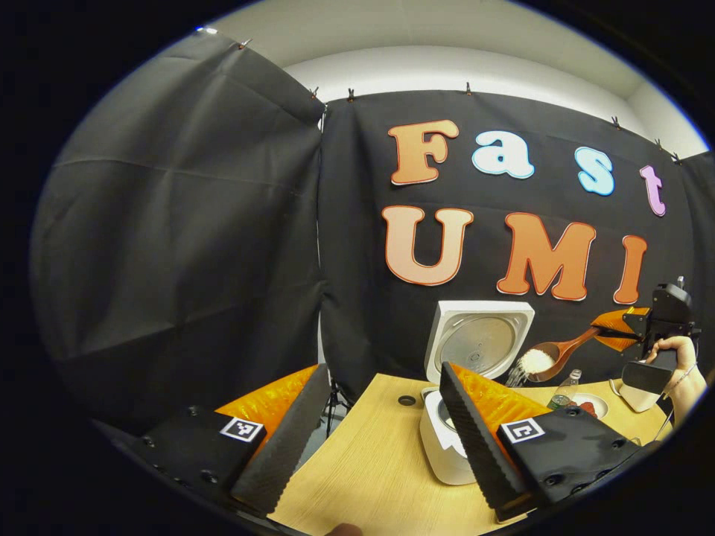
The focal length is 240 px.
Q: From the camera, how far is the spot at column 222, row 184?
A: 21.8 inches
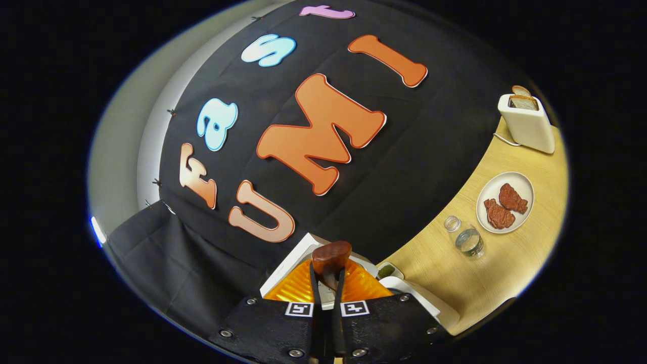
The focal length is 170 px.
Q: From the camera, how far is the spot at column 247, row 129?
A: 19.4 inches
